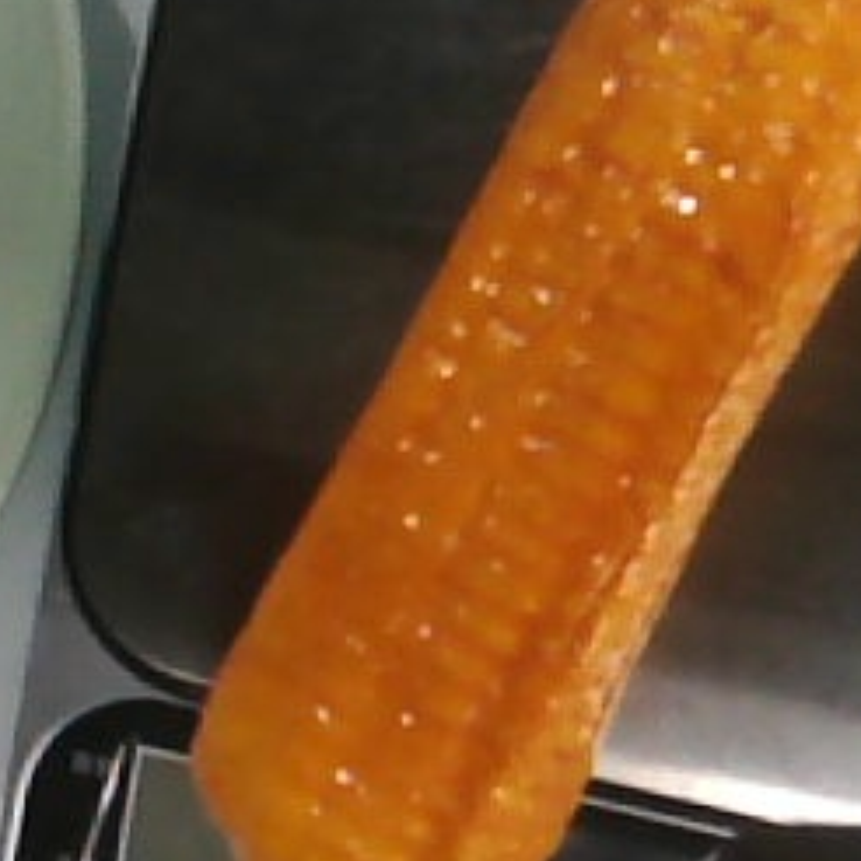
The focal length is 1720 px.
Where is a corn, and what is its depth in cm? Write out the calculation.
Pixel: (404, 726)
Endpoints: (449, 250), (761, 408)
Span in the image = √((761 - 449)² + (408 - 250)²) = 350 px
Actual span ≈ 3.4 cm
Distance = focal length × actual span / span in the image = 1720 × 3.4 / 350 = 16.7 cm
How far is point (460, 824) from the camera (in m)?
0.168
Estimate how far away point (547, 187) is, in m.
0.167
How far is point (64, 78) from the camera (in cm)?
22.0
